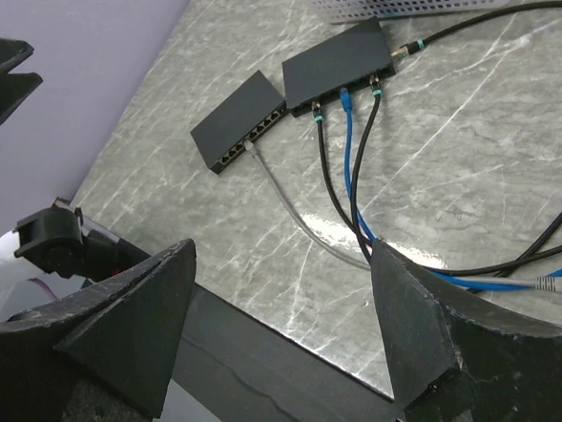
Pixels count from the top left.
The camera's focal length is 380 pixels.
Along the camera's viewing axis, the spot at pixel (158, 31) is 90.6 centimetres out.
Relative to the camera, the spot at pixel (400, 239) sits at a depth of 41.7 centimetres.
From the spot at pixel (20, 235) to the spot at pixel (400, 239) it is 51.5 centimetres.
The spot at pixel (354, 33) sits 53.8 centimetres from the camera.
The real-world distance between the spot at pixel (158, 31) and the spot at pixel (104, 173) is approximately 38.4 centimetres.
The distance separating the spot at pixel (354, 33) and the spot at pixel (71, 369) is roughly 56.8 centimetres.
